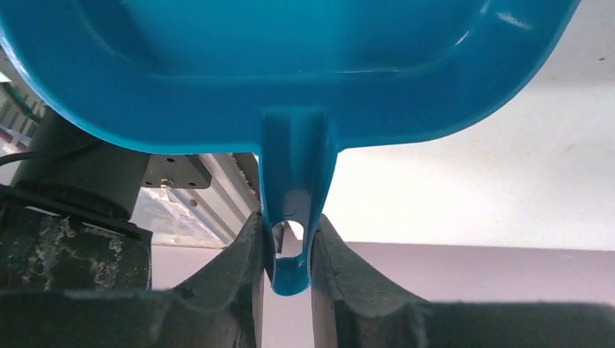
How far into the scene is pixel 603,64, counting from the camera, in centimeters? 17.6
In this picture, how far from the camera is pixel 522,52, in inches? 3.6
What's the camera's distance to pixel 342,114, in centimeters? 9.9
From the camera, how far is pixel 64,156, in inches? 7.3
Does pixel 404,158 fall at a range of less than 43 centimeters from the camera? yes
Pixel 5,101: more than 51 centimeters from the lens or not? no
